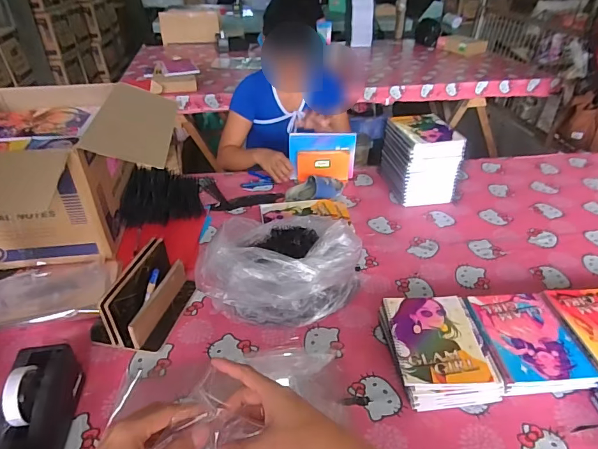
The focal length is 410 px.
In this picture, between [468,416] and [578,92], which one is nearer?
[468,416]

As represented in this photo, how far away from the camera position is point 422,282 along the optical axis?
3.067 feet

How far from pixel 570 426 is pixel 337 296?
438 mm

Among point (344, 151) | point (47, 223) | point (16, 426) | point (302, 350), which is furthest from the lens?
point (344, 151)

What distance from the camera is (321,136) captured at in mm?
1268

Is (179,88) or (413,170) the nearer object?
(413,170)

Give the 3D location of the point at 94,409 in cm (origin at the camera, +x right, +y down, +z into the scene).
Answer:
(-33.8, 30.6, 68.1)

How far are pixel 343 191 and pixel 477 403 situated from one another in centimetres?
75.1

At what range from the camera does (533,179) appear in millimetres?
1386

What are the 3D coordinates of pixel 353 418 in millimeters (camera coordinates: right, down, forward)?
(89, 315, 664)

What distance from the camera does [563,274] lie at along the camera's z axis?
960mm

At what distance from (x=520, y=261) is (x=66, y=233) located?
107.9 centimetres

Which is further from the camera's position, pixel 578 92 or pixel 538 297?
pixel 578 92

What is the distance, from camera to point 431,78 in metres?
2.552

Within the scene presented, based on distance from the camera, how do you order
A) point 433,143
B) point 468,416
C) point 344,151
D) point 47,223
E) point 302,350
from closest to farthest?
1. point 468,416
2. point 302,350
3. point 47,223
4. point 433,143
5. point 344,151

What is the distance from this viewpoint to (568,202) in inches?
49.33

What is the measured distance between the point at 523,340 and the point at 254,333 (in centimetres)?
49.7

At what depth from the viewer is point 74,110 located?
1.197 m

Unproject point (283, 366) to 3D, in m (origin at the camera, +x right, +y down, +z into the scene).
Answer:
(-0.028, 0.263, 0.758)

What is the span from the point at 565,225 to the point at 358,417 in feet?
2.804

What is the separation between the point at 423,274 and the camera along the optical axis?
95.6 centimetres

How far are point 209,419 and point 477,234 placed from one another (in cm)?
91.2

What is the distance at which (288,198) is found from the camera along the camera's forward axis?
48.57 inches
